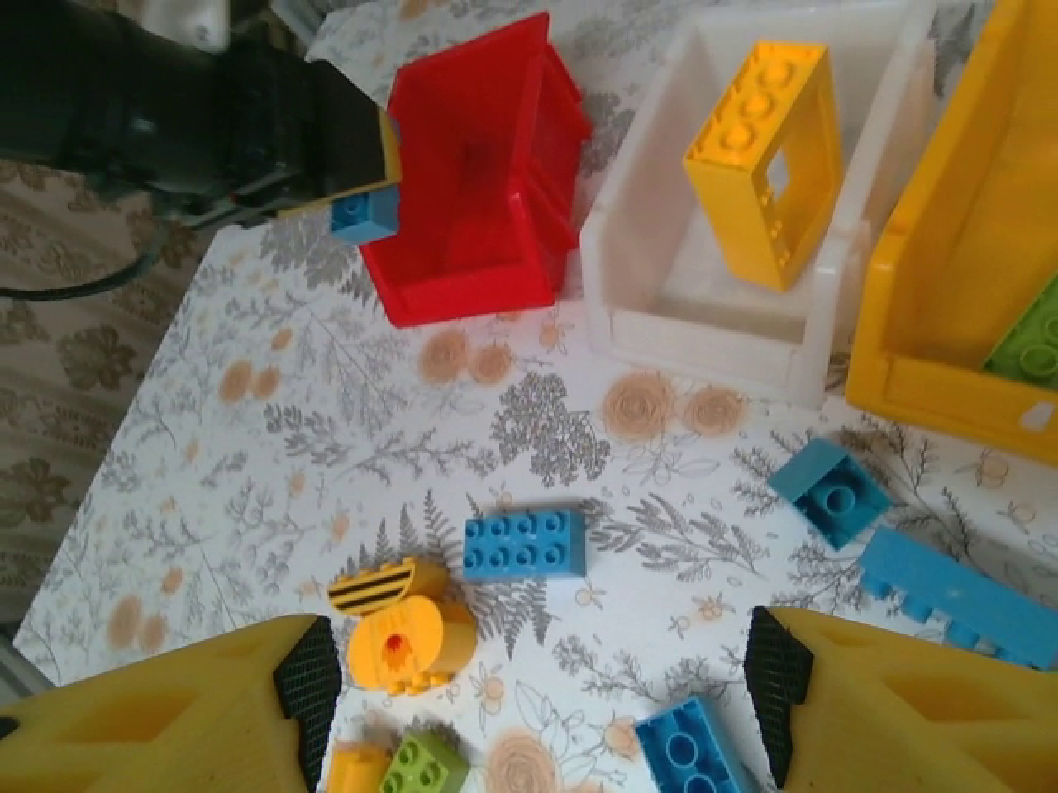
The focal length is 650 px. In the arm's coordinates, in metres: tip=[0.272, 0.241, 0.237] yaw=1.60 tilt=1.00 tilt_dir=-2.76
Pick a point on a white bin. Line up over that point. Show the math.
White bin: pixel (751, 347)
Spot straight below the gripper: (794, 690)
Gap right in the image: about 0.015 m, after correcting for the viewing angle (in raw pixels, the point is left of the landing spot)
Gap up in the image: about 0.138 m
Image right, in the arm's axes = (cos(yaw), sin(yaw)) = (cos(1.60), sin(1.60)) = (-0.029, 1.000)
Image up, in the arm's axes = (-sin(yaw), cos(yaw)) = (-1.000, -0.029)
Move = gap right * image right + gap up * image up = 0.015 * (-0.029, 1.000) + 0.138 * (-1.000, -0.029) = (-0.138, 0.011) m
New position = tip + move = (0.272, 0.241) + (-0.138, 0.011) = (0.134, 0.252) m
Length of the move = sqrt((-0.138)^2 + 0.011^2) = 0.138 m
Lined up to begin with (within 0.02 m)? 0.138 >= 0.02, so no
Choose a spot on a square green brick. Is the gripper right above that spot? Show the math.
Square green brick: pixel (427, 767)
Spot straight below the gripper: (794, 690)
Gap right in the image: about -0.171 m
Gap up in the image: about -0.028 m
Image right, in the arm's axes = (cos(yaw), sin(yaw)) = (cos(1.60), sin(1.60)) = (-0.029, 1.000)
Image up, in the arm's axes = (-sin(yaw), cos(yaw)) = (-1.000, -0.029)
Move = gap right * image right + gap up * image up = -0.171 * (-0.029, 1.000) + (-0.028) * (-1.000, -0.029) = (0.033, -0.170) m
New position = tip + move = (0.272, 0.241) + (0.033, -0.170) = (0.305, 0.071) m
Length of the move = sqrt(0.033^2 + (-0.170)^2) = 0.173 m
Lined up (within 0.02 m)? 0.173 >= 0.02, so no
